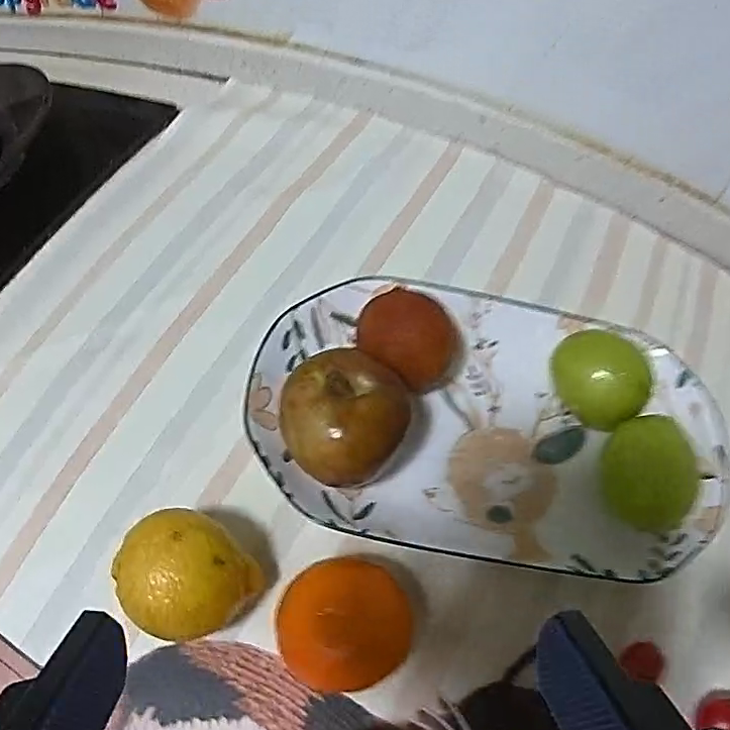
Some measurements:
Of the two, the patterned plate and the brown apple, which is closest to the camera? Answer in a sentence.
Of the brown apple and the patterned plate, the one nearer the lens is the brown apple.
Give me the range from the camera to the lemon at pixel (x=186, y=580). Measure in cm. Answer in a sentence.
The picture puts the lemon at pixel (x=186, y=580) at a depth of 25.5 centimetres.
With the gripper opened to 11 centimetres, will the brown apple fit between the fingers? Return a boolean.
True
